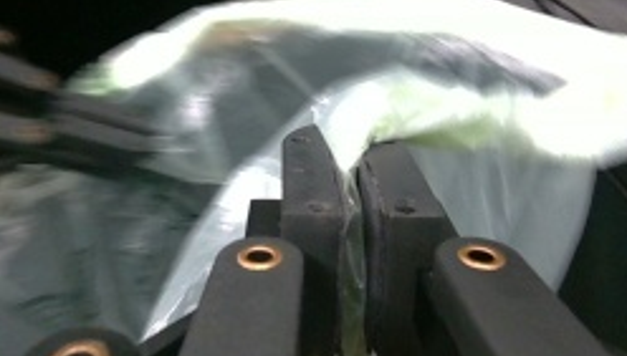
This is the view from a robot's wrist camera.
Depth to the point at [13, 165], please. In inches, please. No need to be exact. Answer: 7 inches
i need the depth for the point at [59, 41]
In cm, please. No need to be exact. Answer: 135 centimetres
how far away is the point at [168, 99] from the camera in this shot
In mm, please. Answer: 220 millimetres
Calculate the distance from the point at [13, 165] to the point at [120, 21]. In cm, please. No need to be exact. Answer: 142 centimetres
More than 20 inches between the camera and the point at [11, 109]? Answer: No
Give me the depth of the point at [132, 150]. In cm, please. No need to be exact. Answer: 20 centimetres
